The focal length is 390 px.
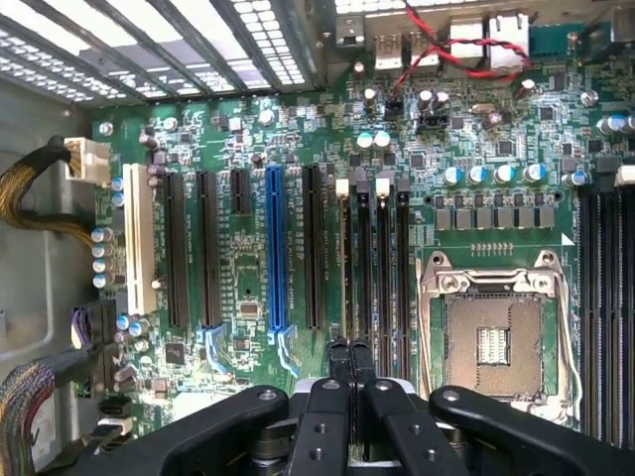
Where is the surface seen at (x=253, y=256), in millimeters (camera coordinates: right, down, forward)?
(-37, 8, 226)

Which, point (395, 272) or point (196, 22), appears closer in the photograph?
point (196, 22)

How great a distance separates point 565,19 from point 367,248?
0.145 metres

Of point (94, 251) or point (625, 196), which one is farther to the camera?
point (94, 251)

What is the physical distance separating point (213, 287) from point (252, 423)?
140 millimetres

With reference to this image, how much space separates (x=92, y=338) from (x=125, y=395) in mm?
48

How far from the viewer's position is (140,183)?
219 mm

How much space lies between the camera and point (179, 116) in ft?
0.752

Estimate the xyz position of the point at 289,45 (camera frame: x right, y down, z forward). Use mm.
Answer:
(-12, -83, 163)

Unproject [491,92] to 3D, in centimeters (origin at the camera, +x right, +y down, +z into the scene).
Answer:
(9.3, -7.9, 20.5)

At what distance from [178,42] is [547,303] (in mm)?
218

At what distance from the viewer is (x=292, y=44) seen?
0.162m

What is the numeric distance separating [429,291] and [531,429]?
12.7 cm

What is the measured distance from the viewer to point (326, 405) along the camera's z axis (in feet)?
0.319

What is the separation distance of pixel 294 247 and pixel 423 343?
8.6cm

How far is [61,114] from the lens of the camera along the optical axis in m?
0.223

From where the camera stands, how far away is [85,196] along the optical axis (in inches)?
9.26

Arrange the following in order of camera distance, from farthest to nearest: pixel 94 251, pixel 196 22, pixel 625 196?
pixel 94 251
pixel 625 196
pixel 196 22

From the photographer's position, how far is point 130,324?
0.757 ft

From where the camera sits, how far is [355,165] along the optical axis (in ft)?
0.709

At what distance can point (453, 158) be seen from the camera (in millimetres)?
209

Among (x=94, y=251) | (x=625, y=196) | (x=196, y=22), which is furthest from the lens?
(x=94, y=251)

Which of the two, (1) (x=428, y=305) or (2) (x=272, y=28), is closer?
(2) (x=272, y=28)
